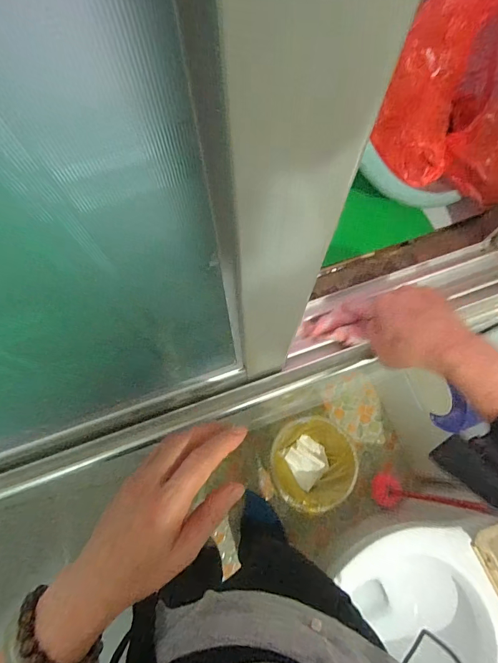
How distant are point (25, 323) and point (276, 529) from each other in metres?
1.041

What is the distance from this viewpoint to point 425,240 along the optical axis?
539mm

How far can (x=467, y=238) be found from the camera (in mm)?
523

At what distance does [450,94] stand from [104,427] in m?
0.501

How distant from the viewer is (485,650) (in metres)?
0.770

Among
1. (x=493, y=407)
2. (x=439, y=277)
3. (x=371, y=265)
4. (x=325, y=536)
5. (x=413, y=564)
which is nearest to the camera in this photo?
(x=493, y=407)

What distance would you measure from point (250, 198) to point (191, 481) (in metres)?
0.204

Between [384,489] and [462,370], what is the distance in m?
1.041

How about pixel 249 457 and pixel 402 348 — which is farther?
pixel 249 457

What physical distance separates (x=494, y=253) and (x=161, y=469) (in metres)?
0.473

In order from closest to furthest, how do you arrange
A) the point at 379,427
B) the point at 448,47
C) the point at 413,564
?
the point at 448,47 < the point at 413,564 < the point at 379,427

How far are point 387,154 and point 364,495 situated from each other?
104.2cm

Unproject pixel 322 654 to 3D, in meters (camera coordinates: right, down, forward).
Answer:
(0.064, 0.282, 0.319)

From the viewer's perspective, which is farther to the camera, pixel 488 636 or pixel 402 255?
pixel 488 636

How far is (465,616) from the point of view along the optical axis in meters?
0.837

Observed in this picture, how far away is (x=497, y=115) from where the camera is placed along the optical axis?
35.7 centimetres

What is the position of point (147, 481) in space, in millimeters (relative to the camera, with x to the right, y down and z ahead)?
(-72, 106, 258)

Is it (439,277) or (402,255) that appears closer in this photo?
(439,277)

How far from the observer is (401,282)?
0.466 m

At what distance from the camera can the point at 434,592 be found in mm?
941

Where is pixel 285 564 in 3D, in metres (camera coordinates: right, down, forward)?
(0.111, 0.711, 1.114)

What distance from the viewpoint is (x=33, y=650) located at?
0.232m

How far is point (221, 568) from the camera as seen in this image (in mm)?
1103
